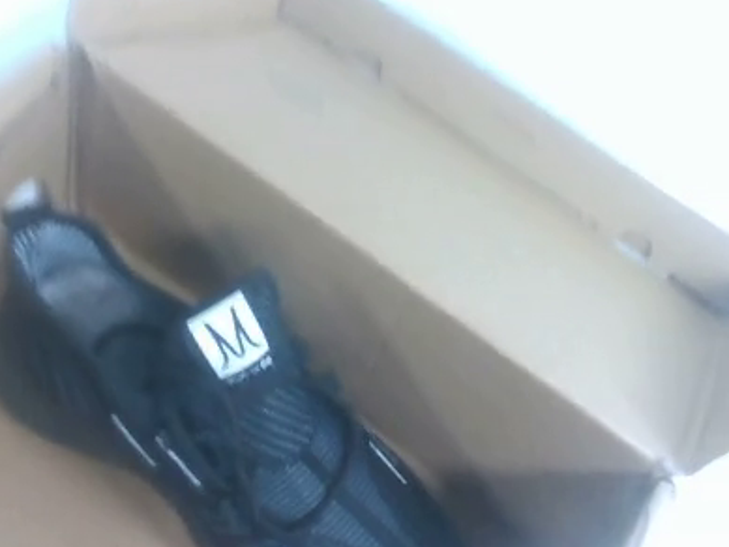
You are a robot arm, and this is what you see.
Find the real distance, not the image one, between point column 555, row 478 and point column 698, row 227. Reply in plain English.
Somewhere around 7.4 inches.
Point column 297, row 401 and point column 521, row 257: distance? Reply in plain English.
About 5.8 inches, straight-line.
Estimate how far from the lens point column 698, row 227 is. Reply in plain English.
It's roughly 24.3 inches from the lens.
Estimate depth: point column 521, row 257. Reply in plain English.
Roughly 22.1 inches from the viewpoint.
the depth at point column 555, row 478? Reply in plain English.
20.0 inches, roughly.
